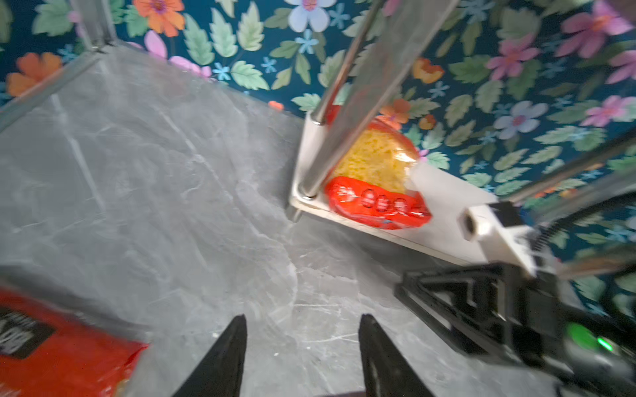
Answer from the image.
wrist image vertical delta from the gripper's centerline to the red spaghetti pack at (60, 359): down: 9cm
side shift to align with the red spaghetti pack at (60, 359): left: 18cm
the red spaghetti pack at (60, 359) forward distance from tips along the approach axis: 4cm
